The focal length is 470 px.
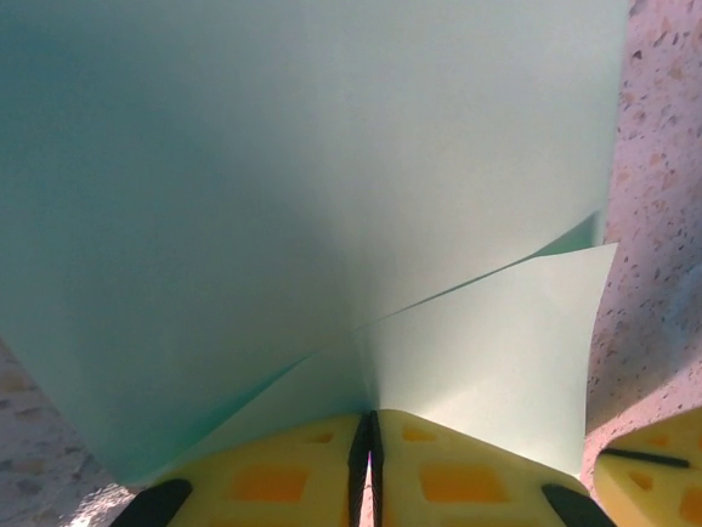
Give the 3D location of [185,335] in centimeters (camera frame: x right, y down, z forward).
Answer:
(-2.3, 1.0, 6.7)

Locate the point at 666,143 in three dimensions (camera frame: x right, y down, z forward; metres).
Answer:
(0.065, -0.025, 0.096)

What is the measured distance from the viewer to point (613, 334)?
0.12 meters

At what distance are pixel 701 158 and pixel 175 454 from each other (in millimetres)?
123

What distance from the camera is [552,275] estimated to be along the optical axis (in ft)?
0.32

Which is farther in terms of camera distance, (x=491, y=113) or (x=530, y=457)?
(x=530, y=457)

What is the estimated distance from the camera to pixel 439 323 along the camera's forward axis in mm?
88

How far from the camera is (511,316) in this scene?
0.319ft

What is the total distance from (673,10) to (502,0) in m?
0.04

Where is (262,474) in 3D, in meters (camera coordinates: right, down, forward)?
(-0.013, 0.031, 0.069)

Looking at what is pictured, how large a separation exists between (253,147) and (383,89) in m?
0.02

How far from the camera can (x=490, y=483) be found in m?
0.06

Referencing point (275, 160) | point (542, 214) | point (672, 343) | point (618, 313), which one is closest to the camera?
point (275, 160)

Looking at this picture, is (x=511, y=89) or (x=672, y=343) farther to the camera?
(x=672, y=343)

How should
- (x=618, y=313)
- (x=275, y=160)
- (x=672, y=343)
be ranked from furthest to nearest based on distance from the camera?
(x=672, y=343)
(x=618, y=313)
(x=275, y=160)

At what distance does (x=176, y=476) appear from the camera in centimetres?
6.5

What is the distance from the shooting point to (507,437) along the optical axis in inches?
4.64

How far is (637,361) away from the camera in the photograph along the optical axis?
0.14 metres

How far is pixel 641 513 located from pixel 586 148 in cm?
8.8

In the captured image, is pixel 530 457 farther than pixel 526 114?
Yes

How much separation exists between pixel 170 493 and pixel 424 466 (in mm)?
34

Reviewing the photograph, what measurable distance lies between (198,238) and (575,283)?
81 mm

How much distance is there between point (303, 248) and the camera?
0.07m
